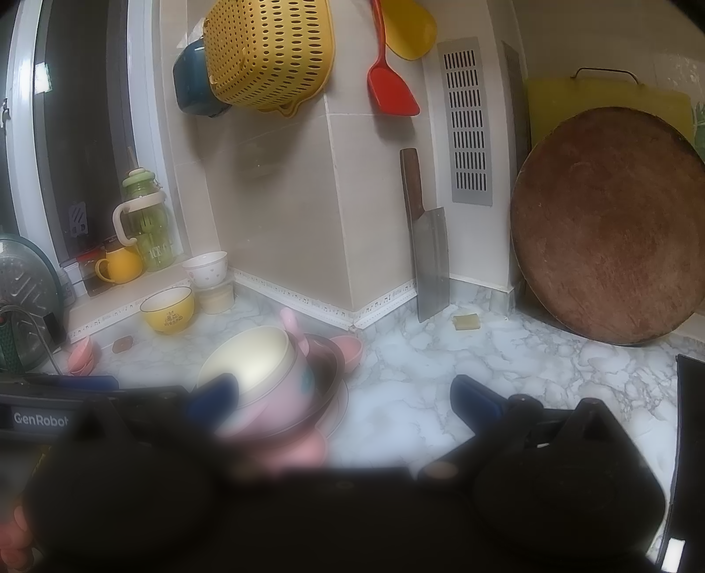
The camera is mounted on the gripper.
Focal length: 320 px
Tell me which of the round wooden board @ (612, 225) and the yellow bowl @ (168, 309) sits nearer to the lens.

The round wooden board

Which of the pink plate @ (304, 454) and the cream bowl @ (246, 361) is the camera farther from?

The cream bowl

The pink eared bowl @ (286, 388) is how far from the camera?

29.8 centimetres

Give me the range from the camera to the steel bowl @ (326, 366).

37.0 centimetres

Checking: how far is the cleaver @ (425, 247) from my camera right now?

54.9 centimetres

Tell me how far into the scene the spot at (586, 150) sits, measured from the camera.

33.7 centimetres

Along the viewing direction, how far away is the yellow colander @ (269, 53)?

28.8 centimetres

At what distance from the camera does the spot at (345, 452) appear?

34.8 centimetres

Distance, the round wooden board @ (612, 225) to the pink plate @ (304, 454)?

51.1 centimetres

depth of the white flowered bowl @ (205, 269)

67.1 centimetres

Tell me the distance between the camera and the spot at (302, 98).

37.6 centimetres

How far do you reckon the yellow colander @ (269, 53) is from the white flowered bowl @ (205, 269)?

49.1 centimetres

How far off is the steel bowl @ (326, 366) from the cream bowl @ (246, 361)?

9.6 centimetres

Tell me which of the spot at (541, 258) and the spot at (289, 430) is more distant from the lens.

The spot at (541, 258)

